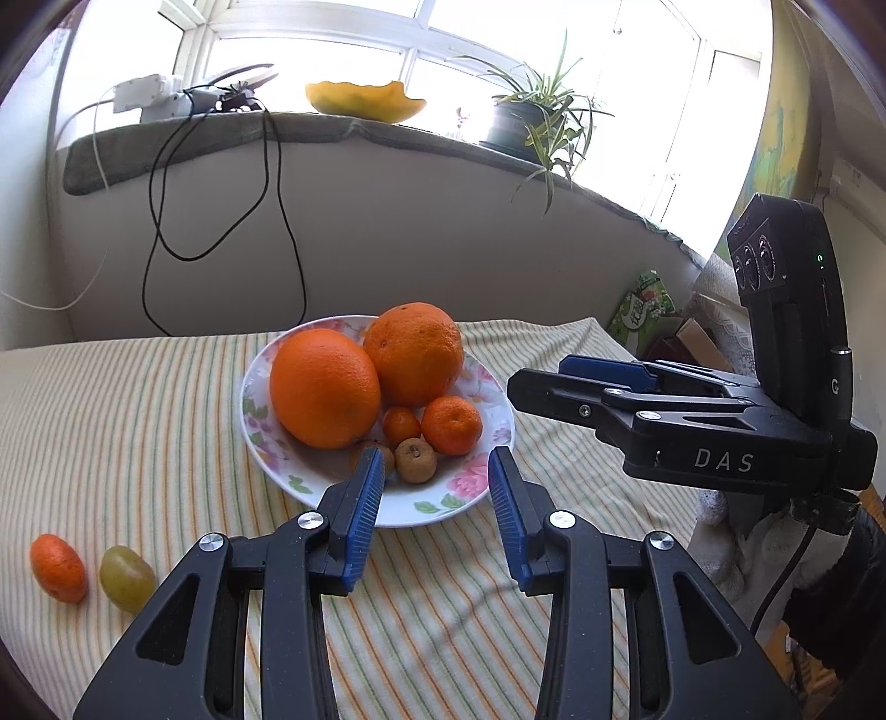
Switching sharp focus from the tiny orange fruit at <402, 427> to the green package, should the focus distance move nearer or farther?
Farther.

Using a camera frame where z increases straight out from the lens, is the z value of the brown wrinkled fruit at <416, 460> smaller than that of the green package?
Yes.

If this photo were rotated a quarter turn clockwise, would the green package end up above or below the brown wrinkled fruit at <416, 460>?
Below.

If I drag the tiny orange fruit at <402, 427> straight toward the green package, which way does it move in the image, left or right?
Right.

